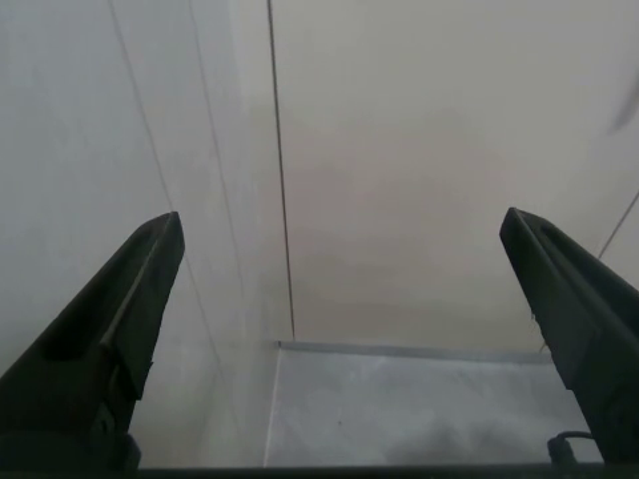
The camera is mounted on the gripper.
- the surface at [153, 145] to the surface at [372, 438] dist: 62.3 cm
- the surface at [341, 156] z distance from camera: 46.2 cm
- the surface at [445, 144]-the surface at [87, 27] closer to camera: the surface at [87, 27]
- line length the surface at [453, 81] to the surface at [87, 27]: 31.4 cm
